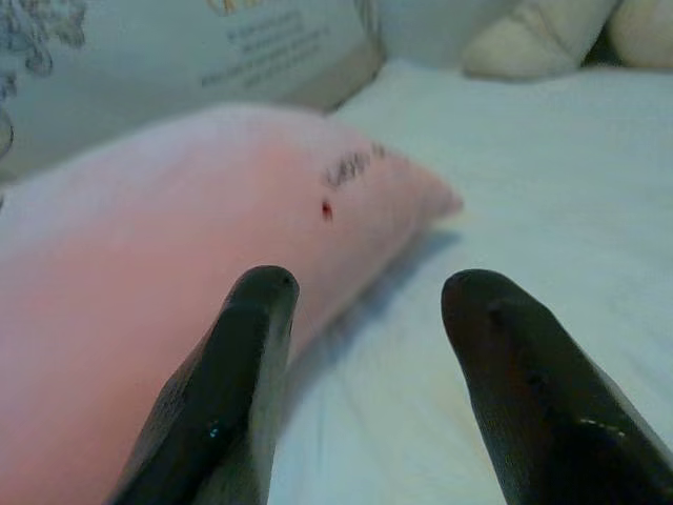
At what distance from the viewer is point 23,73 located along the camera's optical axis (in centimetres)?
36.6

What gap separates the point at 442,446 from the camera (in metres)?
0.238

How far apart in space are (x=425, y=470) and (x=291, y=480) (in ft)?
0.235

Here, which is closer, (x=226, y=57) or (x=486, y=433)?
(x=486, y=433)

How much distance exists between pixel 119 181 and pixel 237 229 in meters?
0.085

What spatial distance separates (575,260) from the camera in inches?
14.58

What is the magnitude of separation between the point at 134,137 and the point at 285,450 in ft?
0.764

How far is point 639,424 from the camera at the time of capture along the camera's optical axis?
62 mm

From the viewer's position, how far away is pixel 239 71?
0.587 meters

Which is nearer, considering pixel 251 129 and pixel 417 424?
pixel 417 424

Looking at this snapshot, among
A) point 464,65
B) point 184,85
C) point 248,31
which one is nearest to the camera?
point 184,85

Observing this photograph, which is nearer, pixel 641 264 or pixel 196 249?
pixel 196 249

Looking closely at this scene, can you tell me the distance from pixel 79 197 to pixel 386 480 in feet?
0.774

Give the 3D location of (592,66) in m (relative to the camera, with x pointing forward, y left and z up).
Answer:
(0.876, -0.519, 0.378)

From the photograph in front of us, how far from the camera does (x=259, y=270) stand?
10.2 cm

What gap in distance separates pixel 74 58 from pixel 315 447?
408mm

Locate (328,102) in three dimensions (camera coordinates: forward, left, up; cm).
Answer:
(80.5, 1.9, 27.9)

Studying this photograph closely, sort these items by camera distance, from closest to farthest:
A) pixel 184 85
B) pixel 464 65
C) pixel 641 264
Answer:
pixel 641 264
pixel 184 85
pixel 464 65

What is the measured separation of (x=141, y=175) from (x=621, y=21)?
0.955 metres

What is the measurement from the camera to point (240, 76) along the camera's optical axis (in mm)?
587

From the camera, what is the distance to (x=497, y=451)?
0.077 m

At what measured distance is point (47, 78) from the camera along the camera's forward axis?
38.1 centimetres

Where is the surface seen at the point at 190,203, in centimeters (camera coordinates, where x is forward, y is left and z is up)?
(25.5, 8.8, 2.8)
